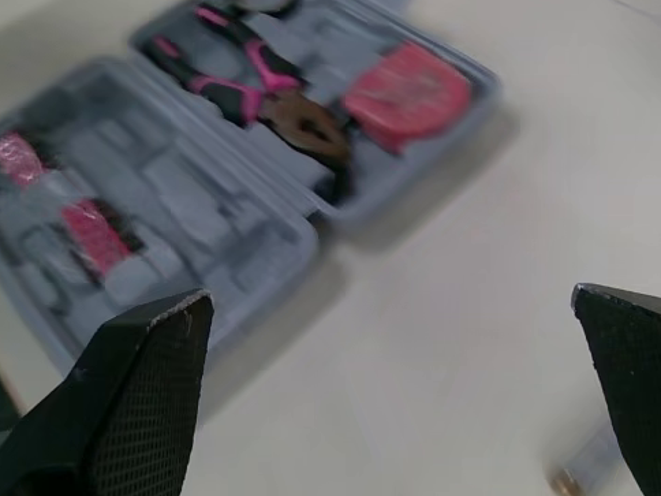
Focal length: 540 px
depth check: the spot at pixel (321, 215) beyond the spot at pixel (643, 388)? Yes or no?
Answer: yes
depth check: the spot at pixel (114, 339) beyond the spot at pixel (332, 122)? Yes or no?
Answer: no
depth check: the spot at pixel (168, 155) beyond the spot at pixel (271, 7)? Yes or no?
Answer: no
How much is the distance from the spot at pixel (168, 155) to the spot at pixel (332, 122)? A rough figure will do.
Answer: 0.09 meters
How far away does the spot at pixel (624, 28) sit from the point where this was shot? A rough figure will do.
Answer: 0.31 meters
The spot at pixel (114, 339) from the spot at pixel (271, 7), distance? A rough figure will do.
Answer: 0.32 meters
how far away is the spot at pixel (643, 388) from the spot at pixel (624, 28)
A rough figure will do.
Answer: 0.30 meters
